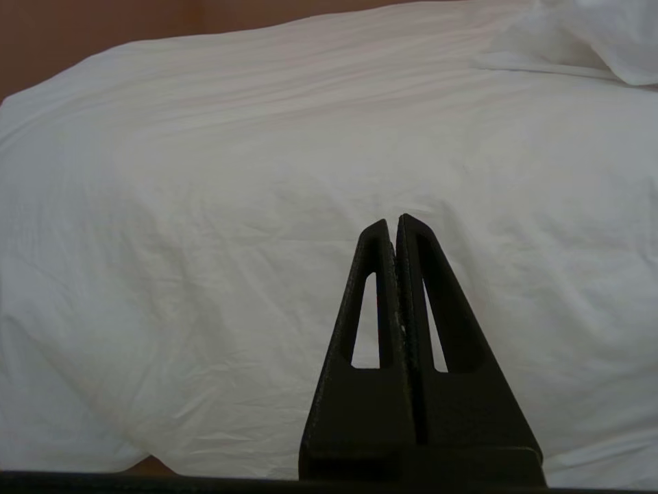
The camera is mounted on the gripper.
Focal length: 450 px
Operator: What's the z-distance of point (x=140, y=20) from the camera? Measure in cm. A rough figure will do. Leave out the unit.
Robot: 224
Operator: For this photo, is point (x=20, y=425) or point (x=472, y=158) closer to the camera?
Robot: point (x=472, y=158)
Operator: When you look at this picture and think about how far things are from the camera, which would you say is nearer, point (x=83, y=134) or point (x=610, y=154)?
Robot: point (x=610, y=154)
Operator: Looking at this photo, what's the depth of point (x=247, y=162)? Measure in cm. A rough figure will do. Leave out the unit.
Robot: 50
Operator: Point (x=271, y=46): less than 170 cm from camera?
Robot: yes
